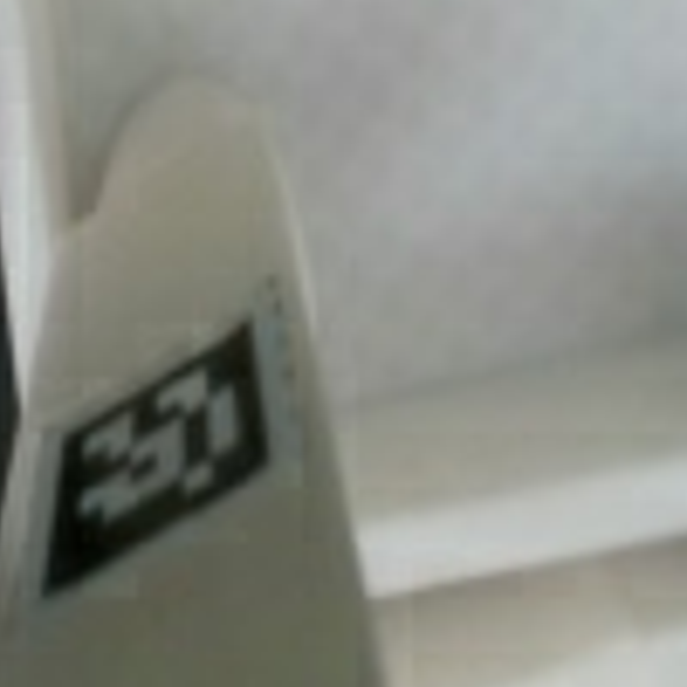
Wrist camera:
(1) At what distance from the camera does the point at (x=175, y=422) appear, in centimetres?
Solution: 10.3
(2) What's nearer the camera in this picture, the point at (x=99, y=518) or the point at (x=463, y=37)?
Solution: point at (x=99, y=518)
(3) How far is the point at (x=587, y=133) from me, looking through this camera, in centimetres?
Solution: 18.4
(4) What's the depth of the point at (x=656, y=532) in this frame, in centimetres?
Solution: 17.0
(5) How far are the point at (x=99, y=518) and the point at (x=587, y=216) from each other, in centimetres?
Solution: 11.2
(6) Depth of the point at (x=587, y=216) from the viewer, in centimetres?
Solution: 18.7
